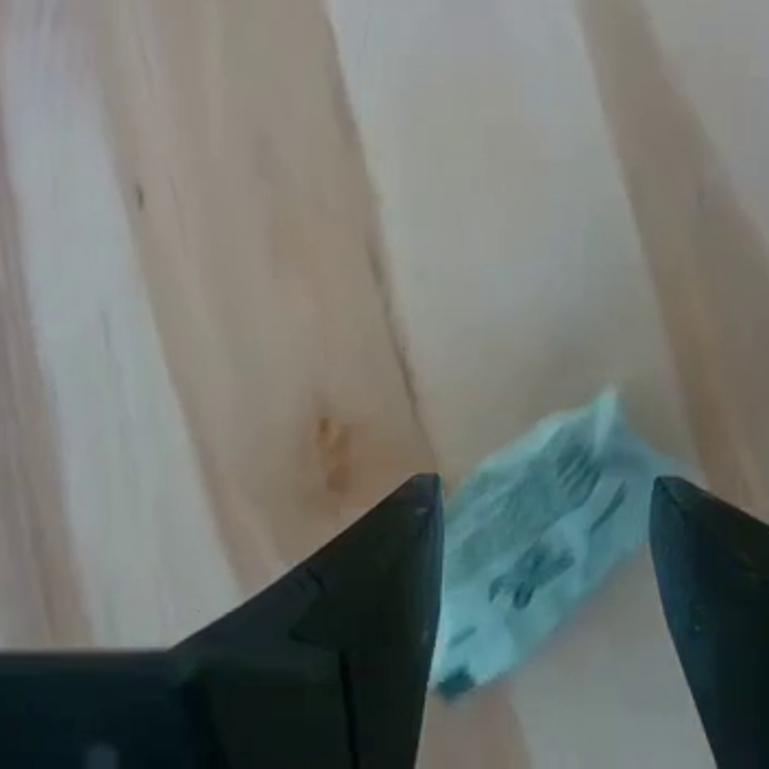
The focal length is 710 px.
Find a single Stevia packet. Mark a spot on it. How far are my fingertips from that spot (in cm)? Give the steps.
Where the fingertips would meet: pixel (550, 507), depth ≈ 11.0 cm
Single Stevia packet: pixel (534, 541), depth ≈ 11.8 cm
Forward = object depth - fingertip depth = 11.8 - 11.0 = 0.8 cm
Right of the fingertips ≈ -0.2 cm
Down from the fingertips ≈ 0.7 cm
Total distance = √(forward² + right² + down²) = √(0.8² + (-0.2)² + 0.7²) = 1.1 cm
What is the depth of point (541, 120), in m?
0.129
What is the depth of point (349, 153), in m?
0.127
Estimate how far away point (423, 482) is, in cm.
10.4
